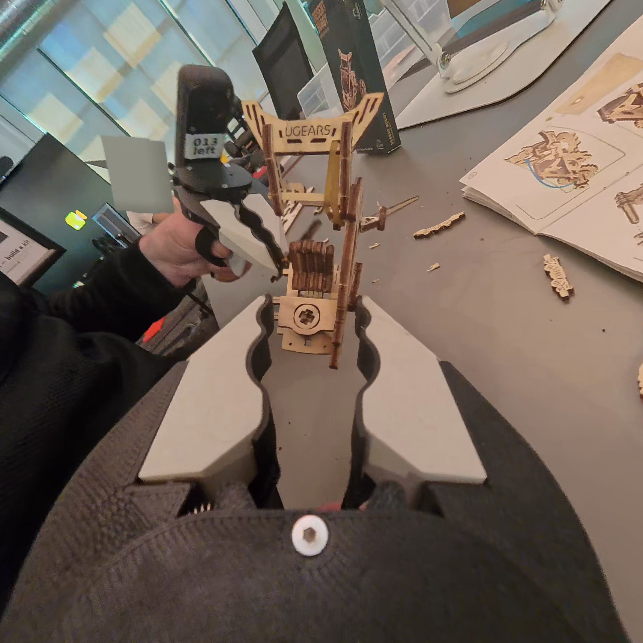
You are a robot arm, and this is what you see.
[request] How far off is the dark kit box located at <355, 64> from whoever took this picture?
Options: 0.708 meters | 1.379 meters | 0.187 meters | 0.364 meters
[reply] 0.364 meters
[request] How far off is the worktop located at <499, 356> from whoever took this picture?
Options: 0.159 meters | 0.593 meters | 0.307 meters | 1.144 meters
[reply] 0.159 meters
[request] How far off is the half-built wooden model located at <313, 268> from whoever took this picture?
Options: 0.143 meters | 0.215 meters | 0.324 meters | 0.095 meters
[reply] 0.143 meters
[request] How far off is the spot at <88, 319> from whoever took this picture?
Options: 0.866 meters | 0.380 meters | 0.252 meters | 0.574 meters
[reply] 0.380 meters
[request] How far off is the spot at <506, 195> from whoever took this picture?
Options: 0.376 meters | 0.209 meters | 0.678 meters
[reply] 0.209 meters
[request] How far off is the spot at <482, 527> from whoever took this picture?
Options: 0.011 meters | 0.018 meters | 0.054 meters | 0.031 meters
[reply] 0.054 meters
